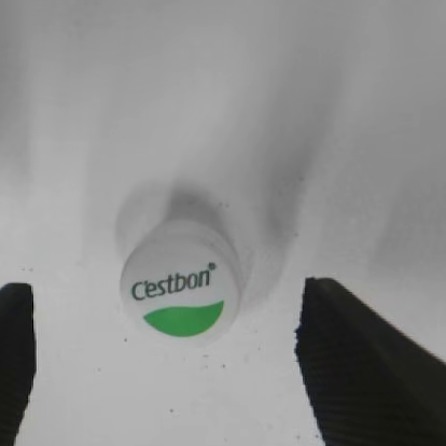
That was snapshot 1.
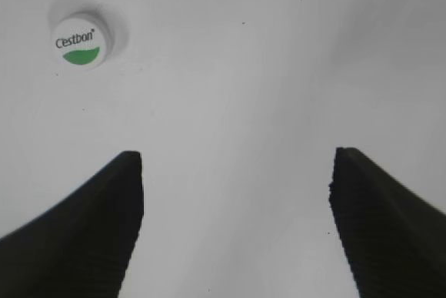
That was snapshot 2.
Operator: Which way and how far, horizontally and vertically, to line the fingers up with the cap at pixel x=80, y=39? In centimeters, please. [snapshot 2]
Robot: Left 8.6 centimeters and up 1.6 centimeters.
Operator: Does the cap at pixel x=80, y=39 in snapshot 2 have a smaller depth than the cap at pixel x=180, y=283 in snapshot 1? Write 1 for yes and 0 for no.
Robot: 0
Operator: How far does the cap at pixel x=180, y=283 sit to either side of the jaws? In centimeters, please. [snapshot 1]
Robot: Right 0.3 centimeters.
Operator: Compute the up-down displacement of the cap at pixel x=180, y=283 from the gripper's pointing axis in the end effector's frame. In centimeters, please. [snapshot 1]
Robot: Up 0.4 centimeters.
